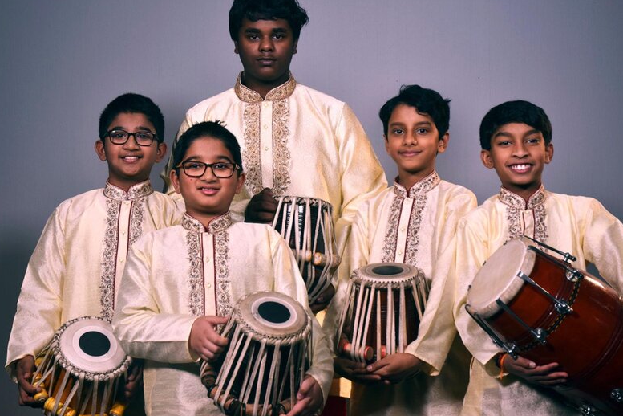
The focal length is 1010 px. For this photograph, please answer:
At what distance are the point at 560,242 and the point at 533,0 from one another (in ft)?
5.47

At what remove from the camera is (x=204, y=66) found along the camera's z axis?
196 inches

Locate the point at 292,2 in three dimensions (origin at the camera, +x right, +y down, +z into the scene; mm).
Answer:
(-78, -833, 4080)

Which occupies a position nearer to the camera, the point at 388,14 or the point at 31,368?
the point at 31,368

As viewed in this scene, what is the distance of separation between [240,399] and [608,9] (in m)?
2.80

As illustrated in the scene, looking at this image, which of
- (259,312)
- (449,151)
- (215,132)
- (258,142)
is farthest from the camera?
(449,151)

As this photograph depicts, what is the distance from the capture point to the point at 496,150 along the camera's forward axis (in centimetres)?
366

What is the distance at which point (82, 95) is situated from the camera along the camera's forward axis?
4.99m

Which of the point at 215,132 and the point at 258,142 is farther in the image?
the point at 258,142

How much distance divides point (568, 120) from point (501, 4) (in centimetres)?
64

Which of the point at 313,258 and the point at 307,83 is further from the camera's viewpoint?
the point at 307,83

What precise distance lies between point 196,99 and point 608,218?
2246 millimetres

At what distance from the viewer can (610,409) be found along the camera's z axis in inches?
121

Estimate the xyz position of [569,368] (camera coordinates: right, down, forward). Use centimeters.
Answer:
(78, 48, 304)

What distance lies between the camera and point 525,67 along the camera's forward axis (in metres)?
4.75

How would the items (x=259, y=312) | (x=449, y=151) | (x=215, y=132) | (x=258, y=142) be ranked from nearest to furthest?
(x=259, y=312) → (x=215, y=132) → (x=258, y=142) → (x=449, y=151)

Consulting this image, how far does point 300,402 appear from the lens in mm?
2975

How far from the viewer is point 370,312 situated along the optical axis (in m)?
3.38

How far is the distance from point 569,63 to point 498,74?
1.08 feet

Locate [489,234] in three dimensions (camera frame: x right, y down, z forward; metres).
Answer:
(0.63, 0.10, 3.59)

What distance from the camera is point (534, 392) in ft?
11.0

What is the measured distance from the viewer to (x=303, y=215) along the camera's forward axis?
11.7 feet

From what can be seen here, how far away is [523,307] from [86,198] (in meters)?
1.75
